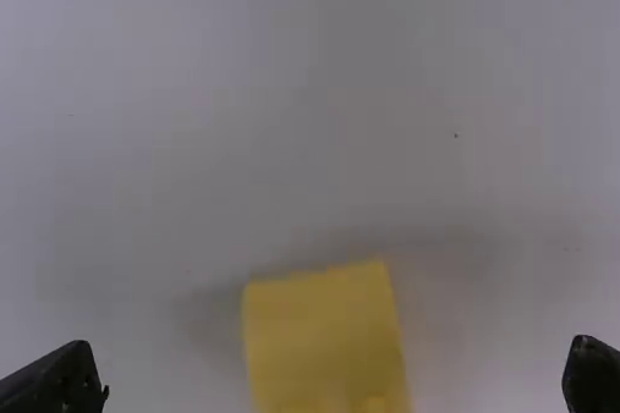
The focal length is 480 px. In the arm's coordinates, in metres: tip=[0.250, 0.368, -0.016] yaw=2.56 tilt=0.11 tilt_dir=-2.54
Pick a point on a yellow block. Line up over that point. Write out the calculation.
Yellow block: at (358, 398)
Spot straight below the gripper: (332, 365)
Error right in the picture ≈ 0.005 m
Error up in the picture ≈ -0.004 m
Picture right, in the arm's axes = (cos(yaw), sin(yaw)) = (cos(2.56), sin(2.56)) = (-0.836, 0.549)
Picture up, in the arm's axes = (-sin(yaw), cos(yaw)) = (-0.549, -0.836)
Move = error right · picture right + error up · picture up = 0.005 · (-0.836, 0.549) + (-0.004) · (-0.549, -0.836) = (-0.002, 0.006) m
Target = tip + move = (0.250, 0.368) + (-0.002, 0.006) = (0.248, 0.374) m
Length of the move = √((-0.002)² + 0.006²) = 0.006 m
Lined up to begin with (within 0.02 m)? 0.006 < 0.02, so yes
